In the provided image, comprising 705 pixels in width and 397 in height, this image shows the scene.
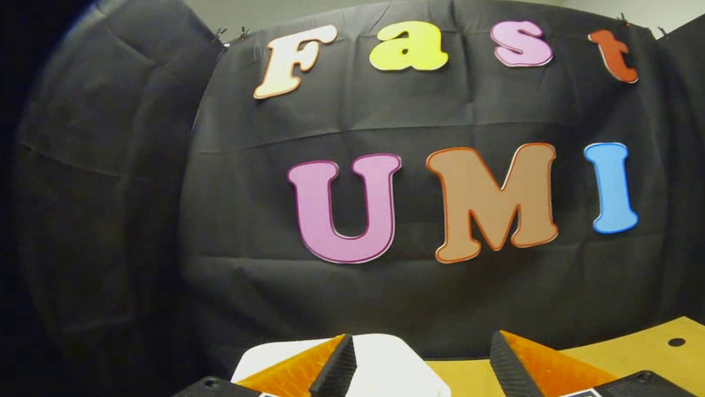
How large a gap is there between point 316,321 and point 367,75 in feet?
2.594

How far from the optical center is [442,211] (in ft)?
2.061

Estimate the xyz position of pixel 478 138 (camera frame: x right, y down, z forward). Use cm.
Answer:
(30.2, -17.2, 61.7)

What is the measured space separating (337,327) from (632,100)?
113.4 cm

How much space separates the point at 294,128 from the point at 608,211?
2.945 ft

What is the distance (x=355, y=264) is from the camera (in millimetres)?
686

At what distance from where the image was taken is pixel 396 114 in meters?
0.691

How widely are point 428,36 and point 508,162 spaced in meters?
0.509

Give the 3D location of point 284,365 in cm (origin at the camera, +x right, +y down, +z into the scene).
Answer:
(-3.8, 8.6, 10.5)

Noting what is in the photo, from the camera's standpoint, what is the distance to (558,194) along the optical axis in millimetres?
541

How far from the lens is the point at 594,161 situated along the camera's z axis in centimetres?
49.7

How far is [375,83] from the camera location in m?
0.725

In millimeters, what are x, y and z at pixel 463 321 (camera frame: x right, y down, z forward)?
(265, 359, 603)

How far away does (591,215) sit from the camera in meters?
0.501

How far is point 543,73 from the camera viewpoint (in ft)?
1.841

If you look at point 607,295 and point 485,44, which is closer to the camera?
point 607,295

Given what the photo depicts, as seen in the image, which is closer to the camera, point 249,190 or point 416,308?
point 416,308

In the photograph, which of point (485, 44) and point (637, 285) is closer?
point (637, 285)

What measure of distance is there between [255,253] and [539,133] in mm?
844

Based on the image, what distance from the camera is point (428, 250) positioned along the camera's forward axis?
0.638 metres

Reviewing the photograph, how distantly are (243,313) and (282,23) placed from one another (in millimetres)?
1181
